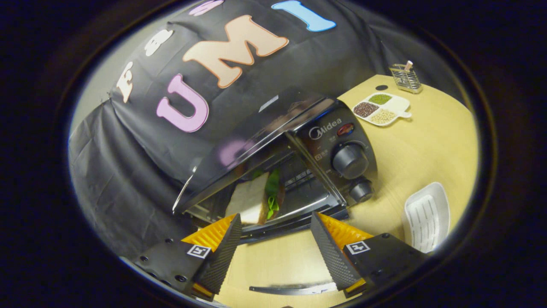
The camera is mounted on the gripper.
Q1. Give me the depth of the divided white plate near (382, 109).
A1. 27 cm.

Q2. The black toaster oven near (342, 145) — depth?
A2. 10 cm.

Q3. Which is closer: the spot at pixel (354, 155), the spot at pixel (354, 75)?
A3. The spot at pixel (354, 155).

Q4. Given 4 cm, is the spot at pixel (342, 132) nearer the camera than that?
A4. No.

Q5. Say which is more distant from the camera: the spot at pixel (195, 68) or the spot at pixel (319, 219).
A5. The spot at pixel (195, 68).

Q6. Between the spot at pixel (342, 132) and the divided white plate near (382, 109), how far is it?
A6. 31 cm.

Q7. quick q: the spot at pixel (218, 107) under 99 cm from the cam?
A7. Yes.

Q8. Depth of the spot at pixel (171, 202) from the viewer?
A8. 58 cm.

